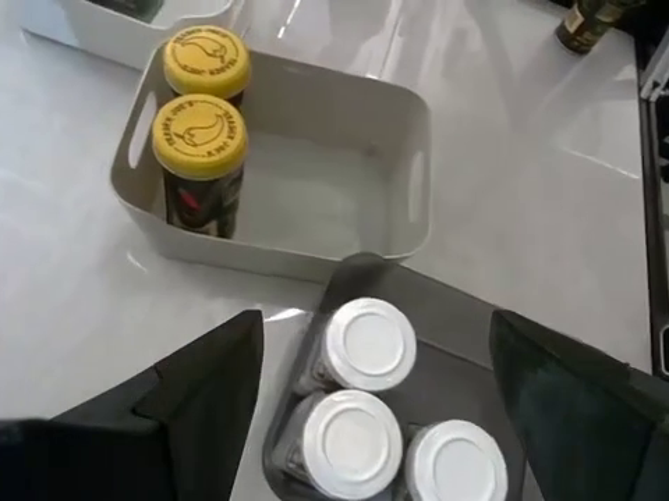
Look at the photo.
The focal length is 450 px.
Give the depth of the point at (390, 351) relative to the camera. In millimetres, please. No need to be exact. Answer: Around 213 mm.
Estimate the distance between the camera and the point at (36, 174). In millimetres, please. No need to be exact. Answer: Maybe 329 mm.
Is the point at (358, 162) nearer to the point the photo was taken from than the point at (135, 291)? (Y/N) Answer: N
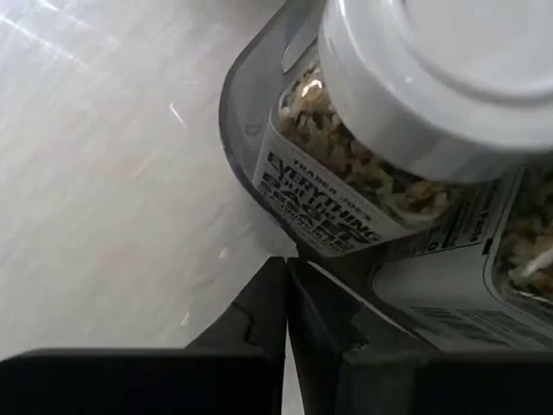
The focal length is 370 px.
Give the depth of the point at (8, 220) relative to the camera. In millimetres, please. No need to be exact. Answer: Around 142 mm.
Estimate the distance between the camera and the point at (239, 287). In millimetres, please. No need to be exact. Answer: Maybe 149 mm.
Is the point at (199, 74) nearer to the point the photo was taken from than the point at (8, 318)? (Y/N) Answer: N
